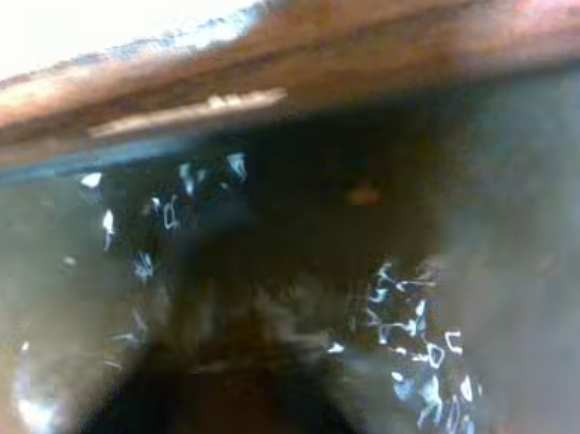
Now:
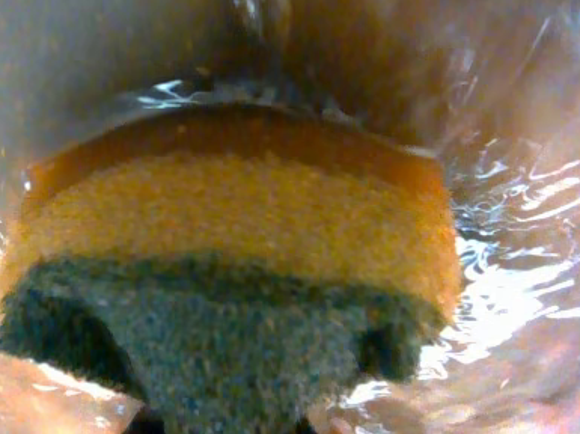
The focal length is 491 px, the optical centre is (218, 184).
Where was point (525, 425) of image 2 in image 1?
out of view
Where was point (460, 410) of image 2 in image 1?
out of view
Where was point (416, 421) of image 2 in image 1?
out of view
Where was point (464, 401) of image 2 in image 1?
out of view
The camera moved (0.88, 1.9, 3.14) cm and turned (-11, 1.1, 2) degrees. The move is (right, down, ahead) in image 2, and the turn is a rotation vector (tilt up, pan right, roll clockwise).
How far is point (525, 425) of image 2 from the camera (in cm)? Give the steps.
In image 1: out of view, so can't triangulate
Depth ≈ 10.2 cm
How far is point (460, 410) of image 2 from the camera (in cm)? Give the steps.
In image 1: out of view, so can't triangulate
Depth ≈ 10.2 cm
